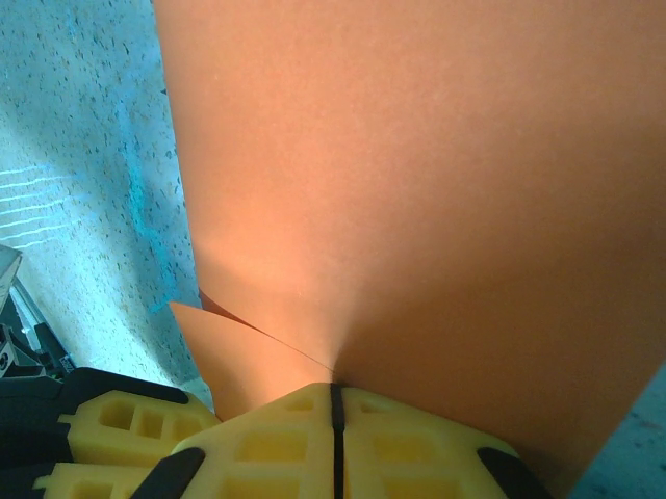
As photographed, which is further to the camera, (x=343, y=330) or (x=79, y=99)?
(x=79, y=99)

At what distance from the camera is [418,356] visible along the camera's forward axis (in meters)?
0.071

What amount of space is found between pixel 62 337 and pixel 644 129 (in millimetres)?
466

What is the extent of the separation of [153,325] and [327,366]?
11.5cm

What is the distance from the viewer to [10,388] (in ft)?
0.396

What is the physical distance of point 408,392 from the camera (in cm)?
7.7

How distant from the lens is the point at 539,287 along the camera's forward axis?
0.053m

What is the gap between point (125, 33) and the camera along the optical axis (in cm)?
11.2

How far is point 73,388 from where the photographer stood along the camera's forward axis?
5.09 inches

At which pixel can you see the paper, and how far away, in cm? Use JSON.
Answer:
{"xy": [416, 187], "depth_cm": 6.1}

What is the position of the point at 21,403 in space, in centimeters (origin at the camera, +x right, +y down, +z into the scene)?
(-9.2, 4.4, 11.8)

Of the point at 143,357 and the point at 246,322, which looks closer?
the point at 246,322

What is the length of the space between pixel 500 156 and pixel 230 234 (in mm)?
66

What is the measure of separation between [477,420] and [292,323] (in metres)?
0.044

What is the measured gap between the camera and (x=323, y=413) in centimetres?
7.4

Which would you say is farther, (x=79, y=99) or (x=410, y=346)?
(x=79, y=99)

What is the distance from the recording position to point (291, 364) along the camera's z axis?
101 millimetres

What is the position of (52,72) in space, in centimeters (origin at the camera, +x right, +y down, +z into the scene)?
(-11.5, -7.4, 16.5)
